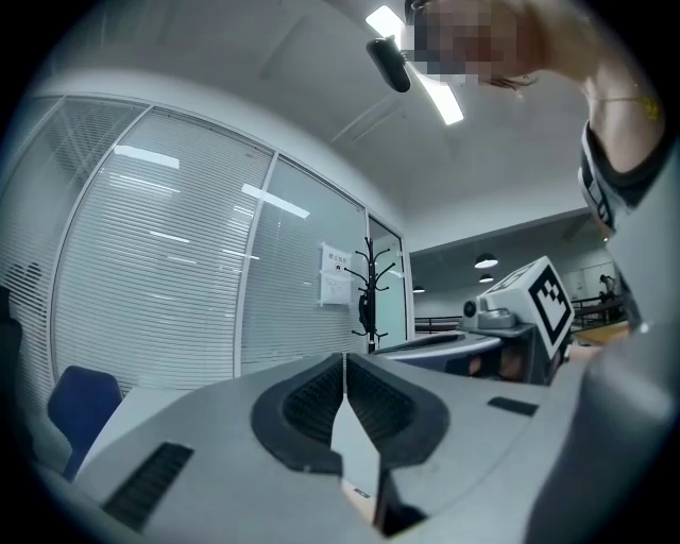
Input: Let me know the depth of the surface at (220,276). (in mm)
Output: Its depth is about 718 mm.
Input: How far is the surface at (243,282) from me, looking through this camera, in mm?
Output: 787 mm, roughly.
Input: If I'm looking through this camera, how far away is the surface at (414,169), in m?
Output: About 2.329 m from the camera.
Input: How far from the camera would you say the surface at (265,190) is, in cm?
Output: I'd say 94.4 cm.
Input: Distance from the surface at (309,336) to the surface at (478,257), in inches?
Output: ~144.0 in
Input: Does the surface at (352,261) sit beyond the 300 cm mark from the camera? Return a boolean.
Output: False
